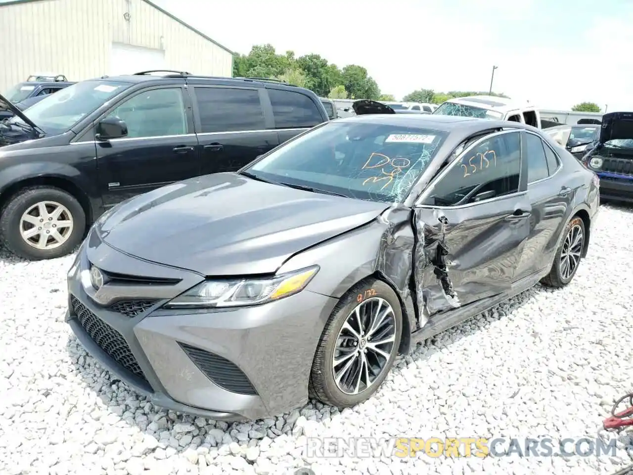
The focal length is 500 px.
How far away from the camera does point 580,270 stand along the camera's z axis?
5.49 meters

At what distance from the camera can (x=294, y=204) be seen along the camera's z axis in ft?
9.68

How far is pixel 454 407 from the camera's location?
117 inches

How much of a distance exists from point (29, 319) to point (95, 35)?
21.8 metres

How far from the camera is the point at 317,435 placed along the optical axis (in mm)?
2646

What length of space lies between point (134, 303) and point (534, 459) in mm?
2189

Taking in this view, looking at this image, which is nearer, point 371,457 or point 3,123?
point 371,457

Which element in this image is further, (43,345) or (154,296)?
(43,345)

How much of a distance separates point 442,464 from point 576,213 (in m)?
3.13

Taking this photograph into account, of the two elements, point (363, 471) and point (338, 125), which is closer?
point (363, 471)

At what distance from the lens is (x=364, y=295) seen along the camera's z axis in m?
2.65

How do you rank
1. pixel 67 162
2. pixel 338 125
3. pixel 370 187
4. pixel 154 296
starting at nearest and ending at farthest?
pixel 154 296
pixel 370 187
pixel 338 125
pixel 67 162

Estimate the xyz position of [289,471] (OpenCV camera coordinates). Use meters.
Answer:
(-0.13, 1.11, 2.40)

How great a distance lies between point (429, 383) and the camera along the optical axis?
125 inches

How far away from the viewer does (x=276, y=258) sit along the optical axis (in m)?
2.41

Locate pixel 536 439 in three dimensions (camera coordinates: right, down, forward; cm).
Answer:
(121, 111, 277)

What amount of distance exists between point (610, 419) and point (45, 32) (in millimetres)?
24174

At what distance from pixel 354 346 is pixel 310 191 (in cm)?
102

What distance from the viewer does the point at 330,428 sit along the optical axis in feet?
8.86

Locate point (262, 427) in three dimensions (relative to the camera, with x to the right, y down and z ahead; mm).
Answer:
(-283, 1002, 2662)

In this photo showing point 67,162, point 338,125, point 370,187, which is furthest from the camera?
point 67,162

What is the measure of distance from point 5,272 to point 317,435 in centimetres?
339

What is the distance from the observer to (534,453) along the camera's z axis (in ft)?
8.75
